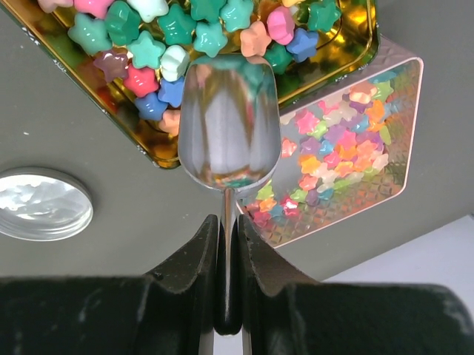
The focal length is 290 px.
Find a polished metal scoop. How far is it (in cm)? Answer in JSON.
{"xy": [228, 117], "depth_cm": 12.6}
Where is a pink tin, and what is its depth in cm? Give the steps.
Position in the image: (406, 111)
Edges: (241, 201), (415, 118)
Size in the image = √((415 - 241)² + (201 - 118)²) = 193 px
Real size ≈ 18.2 cm
Distance = focal length · real size / size in the image = 290 · 18.2 / 193 = 27.3 cm
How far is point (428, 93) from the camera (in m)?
0.30
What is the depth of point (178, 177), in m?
0.29
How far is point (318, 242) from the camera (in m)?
0.45
